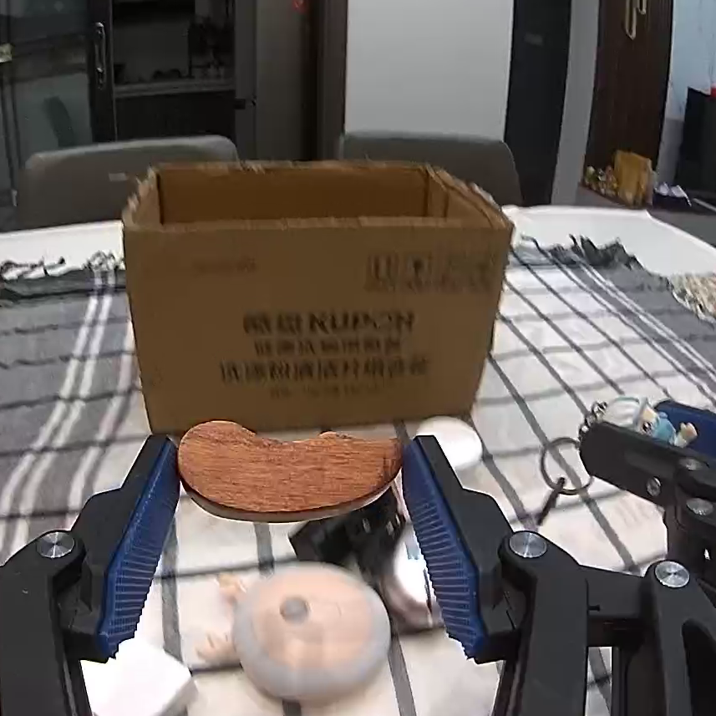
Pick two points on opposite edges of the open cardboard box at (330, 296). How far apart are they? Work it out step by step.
Real size ≈ 22.5 cm
Endpoints: (128, 301), (502, 292)
Size in the image = √((502 - 128)² + (301 - 292)²) = 374 px
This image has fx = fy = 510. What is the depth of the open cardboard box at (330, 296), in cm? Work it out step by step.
Depth = focal length × real size / size in the image = 510 × 22.5 / 374 = 30.7 cm
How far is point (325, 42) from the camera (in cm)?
140.1
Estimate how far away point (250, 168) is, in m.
0.39
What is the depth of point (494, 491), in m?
0.29
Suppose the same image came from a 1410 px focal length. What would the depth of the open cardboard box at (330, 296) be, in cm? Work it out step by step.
Depth = focal length × real size / size in the image = 1410 × 22.5 / 374 = 84.8 cm
